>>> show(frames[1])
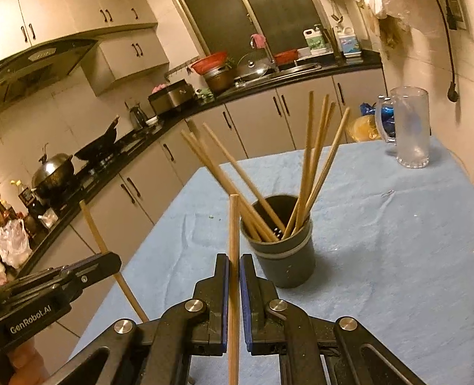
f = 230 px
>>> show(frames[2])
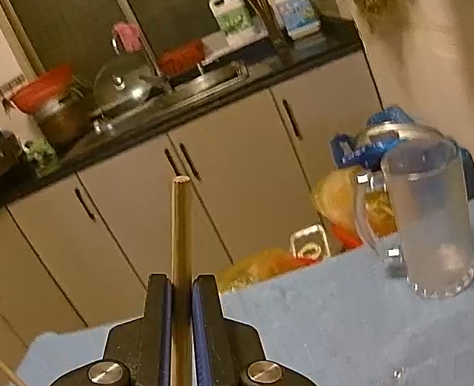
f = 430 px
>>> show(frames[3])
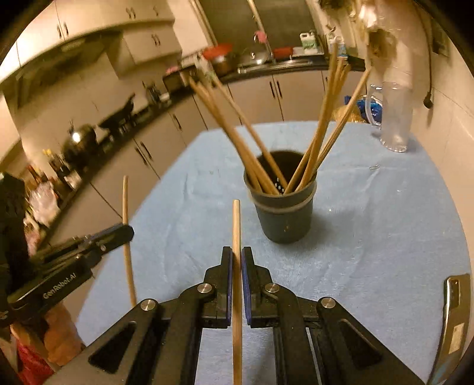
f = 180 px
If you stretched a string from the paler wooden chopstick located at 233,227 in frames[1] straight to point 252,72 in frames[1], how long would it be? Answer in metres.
It's about 1.952 m.
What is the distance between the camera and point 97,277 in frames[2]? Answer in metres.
1.645 m.
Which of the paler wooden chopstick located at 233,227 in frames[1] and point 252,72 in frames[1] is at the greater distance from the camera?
That's point 252,72 in frames[1].
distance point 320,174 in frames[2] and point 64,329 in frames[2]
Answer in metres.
Around 1.172 m.
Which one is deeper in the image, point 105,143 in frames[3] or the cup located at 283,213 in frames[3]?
Point 105,143 in frames[3], I'd say.
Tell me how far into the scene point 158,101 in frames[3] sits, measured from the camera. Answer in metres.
1.454 m or so.
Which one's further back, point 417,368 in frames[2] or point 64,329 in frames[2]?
I think point 64,329 in frames[2].
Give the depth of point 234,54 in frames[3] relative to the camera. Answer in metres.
1.311 m, roughly.
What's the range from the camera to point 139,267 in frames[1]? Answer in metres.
Its depth is about 0.418 m.
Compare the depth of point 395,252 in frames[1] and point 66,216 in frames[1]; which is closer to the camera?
Point 395,252 in frames[1] is in front.
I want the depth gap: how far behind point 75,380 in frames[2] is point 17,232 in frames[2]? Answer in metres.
Something like 1.446 m.
